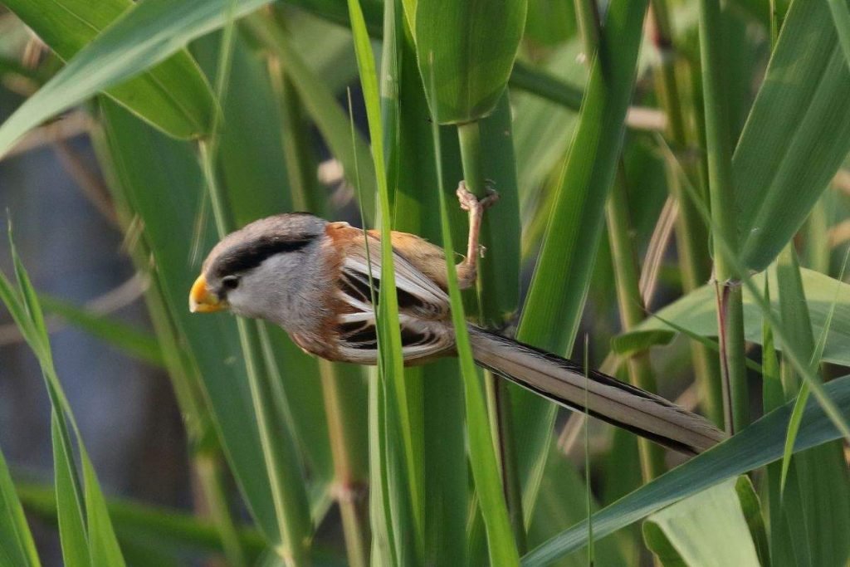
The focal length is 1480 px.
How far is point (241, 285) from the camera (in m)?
0.462
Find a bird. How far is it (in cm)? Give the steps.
Pixel: (342, 313)
Edges: (218, 245), (724, 436)
Span in pixels = sqrt((724 - 218)^2 + (436 - 245)^2) = 541 px
Actual span: about 16.5 cm
Distance = focal length * actual span / span in pixels = 1480 * 16.5 / 541 = 45.1 cm
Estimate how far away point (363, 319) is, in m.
0.450
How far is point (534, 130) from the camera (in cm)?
52.5
